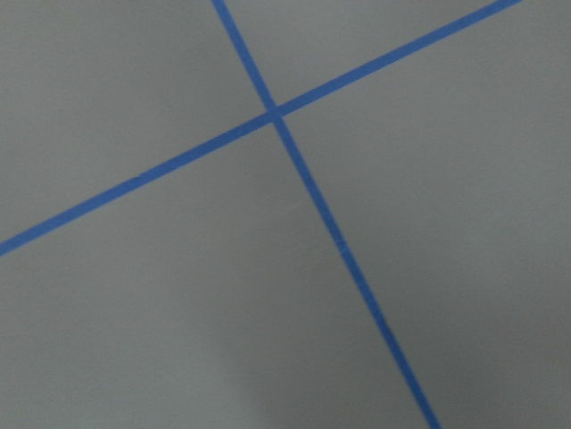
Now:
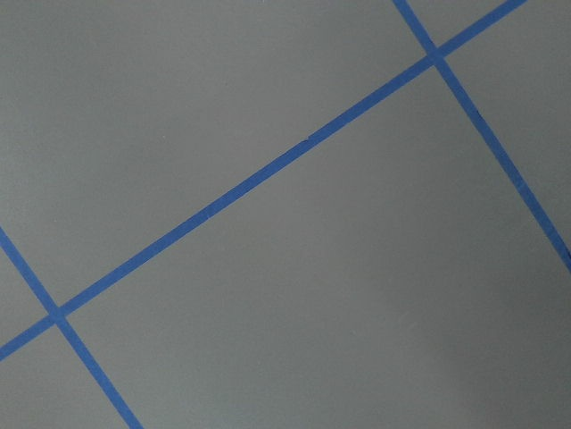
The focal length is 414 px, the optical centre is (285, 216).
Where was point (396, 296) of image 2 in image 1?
[209, 342]
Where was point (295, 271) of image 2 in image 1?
[110, 306]
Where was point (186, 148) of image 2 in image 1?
[11, 169]
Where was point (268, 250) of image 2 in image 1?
[84, 282]
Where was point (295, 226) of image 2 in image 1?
[115, 261]
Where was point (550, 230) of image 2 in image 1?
[366, 294]
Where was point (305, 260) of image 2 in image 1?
[121, 296]
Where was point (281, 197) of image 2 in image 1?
[104, 230]
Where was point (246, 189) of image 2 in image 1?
[69, 218]
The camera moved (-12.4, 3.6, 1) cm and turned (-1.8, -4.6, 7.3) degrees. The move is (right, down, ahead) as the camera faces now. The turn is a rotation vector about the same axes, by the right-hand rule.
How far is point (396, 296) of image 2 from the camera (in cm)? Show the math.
In image 1: (209, 342)
Lens distortion: small
Corrected for the turn = (209, 342) rotated by (1.8, 4.6, -7.3) degrees = (259, 333)
Shift in x = 259 - 396 = -137 px
Pixels from centre = 259 - 285 = -26 px
Depth = (focal length * move right - pixels from centre * move ahead) / shift = (414 * (-12.4) - (-26) * 1) / (-137) = (-5133.6 - (-26)) / (-137) = -5107.6 / (-137) = 37.3 cm
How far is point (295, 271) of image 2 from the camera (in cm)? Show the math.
In image 1: (110, 306)
Lens distortion: small
Corrected for the turn = (110, 306) rotated by (1.8, 4.6, -7.3) degrees = (160, 309)
Shift in x = 160 - 295 = -135 px
Pixels from centre = 160 - 285 = -125 px
Depth = (focal length * move right - pixels from centre * move ahead) / shift = (414 * (-12.4) - (-125) * 1) / (-135) = (-5133.6 - (-125)) / (-135) = -5008.6 / (-135) = 37.1 cm
